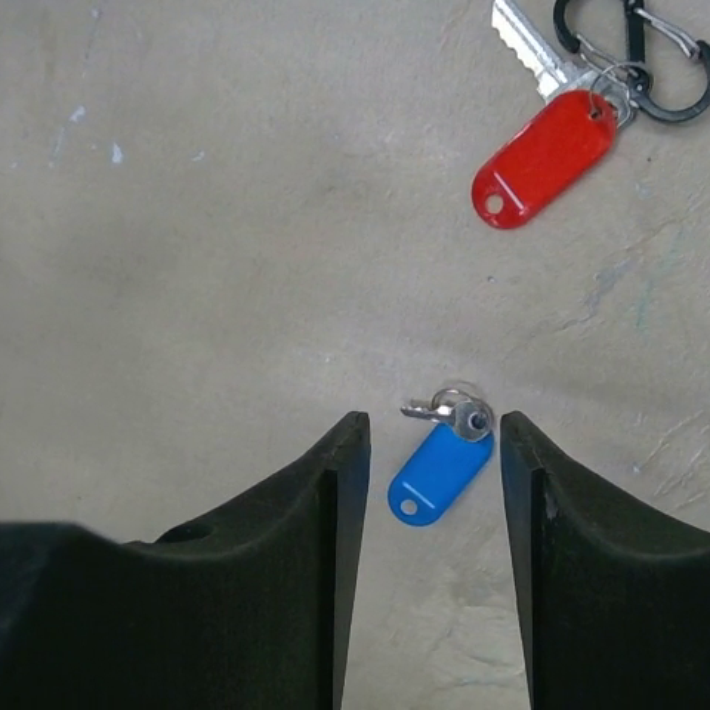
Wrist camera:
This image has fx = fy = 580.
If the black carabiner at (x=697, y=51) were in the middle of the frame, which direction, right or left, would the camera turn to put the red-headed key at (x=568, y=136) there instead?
Left
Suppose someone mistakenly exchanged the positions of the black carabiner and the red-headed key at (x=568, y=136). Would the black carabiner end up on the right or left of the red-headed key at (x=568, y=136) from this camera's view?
Left
